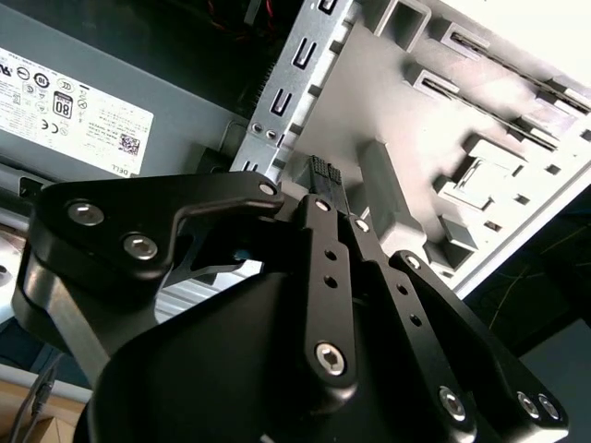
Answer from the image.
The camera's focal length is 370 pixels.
Looking through the camera, the spot at pixel (34, 224) is about 7 cm away.
The photo places the spot at pixel (481, 293) at a depth of 157 cm.
The spot at pixel (556, 367) sits 166 cm from the camera.
The difference in camera distance, the spot at pixel (106, 32) minus the spot at pixel (104, 318), is 11 cm.
The z-distance from the camera to the spot at pixel (565, 59) is 30 cm.
In camera coordinates, the spot at pixel (319, 48) has a depth of 14 cm.
